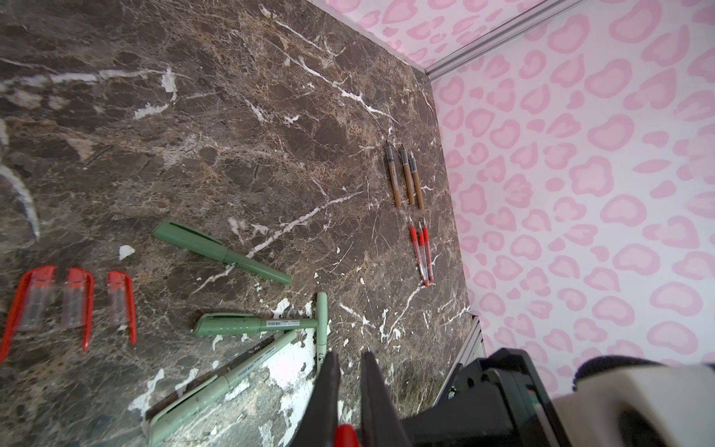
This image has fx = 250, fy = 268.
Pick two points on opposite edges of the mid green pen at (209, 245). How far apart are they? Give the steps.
Actual size ~ 13.1 cm
Edge pixels: (157, 226), (289, 275)
Size in pixels = sqrt((289 - 157)**2 + (275 - 226)**2) = 141 px
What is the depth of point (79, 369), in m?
0.166
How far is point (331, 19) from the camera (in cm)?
41.3
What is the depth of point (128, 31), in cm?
20.6
